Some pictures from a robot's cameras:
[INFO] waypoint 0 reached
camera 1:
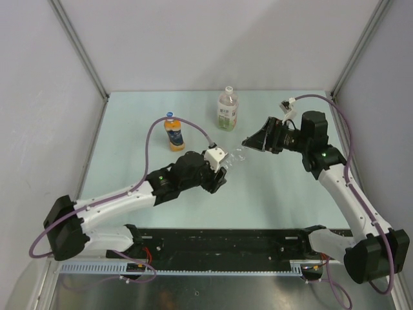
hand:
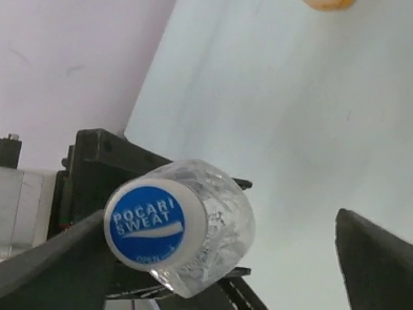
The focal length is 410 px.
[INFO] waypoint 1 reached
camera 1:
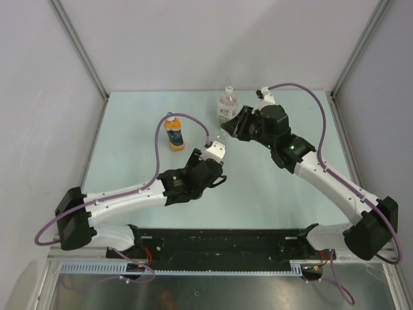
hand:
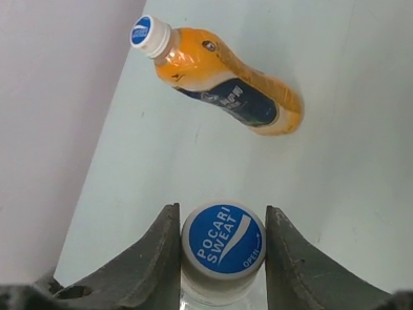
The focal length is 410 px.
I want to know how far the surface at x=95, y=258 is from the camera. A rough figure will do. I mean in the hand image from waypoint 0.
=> Approx. 126mm.
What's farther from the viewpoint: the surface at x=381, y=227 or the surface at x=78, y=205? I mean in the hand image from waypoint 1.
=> The surface at x=78, y=205.
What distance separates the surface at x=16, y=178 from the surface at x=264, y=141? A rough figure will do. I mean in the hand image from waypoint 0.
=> Approx. 369mm.
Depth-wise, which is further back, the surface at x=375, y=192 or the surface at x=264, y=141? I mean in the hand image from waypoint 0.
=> The surface at x=264, y=141.
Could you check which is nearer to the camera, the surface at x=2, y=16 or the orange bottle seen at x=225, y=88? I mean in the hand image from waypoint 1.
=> The orange bottle seen at x=225, y=88.
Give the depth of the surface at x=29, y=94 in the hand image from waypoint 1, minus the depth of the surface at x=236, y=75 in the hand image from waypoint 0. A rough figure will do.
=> 118mm.
